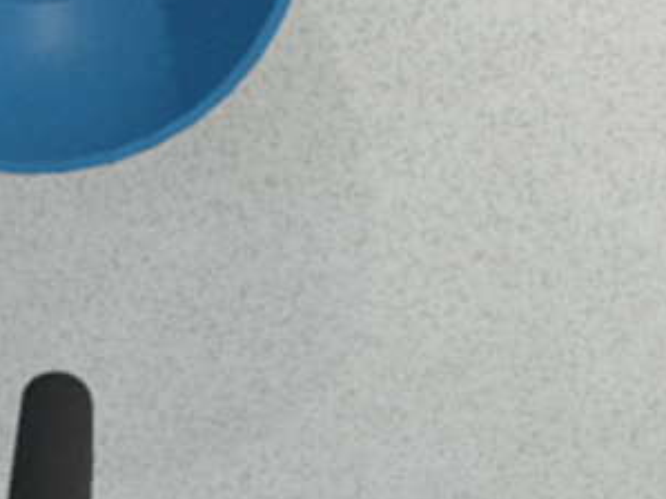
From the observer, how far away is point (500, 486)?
50.6cm

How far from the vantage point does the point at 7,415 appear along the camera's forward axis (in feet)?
1.589

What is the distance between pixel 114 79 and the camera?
0.427 m

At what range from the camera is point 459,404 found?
0.495 m

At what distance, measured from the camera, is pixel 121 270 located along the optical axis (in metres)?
0.471
